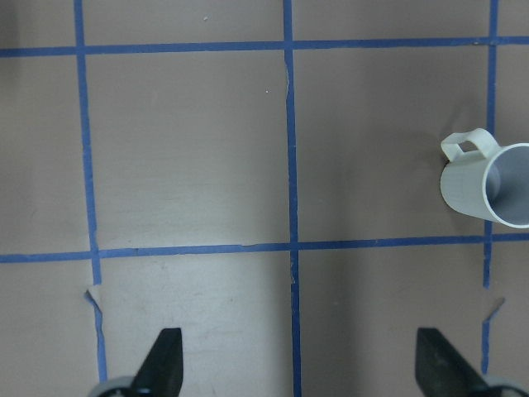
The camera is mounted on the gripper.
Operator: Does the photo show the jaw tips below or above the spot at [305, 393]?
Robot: Above
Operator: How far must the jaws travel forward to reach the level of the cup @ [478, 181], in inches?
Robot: 9.1 inches
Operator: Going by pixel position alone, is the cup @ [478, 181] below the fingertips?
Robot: No
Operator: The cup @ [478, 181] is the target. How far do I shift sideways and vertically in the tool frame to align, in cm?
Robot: Right by 19.7 centimetres and up by 5.0 centimetres
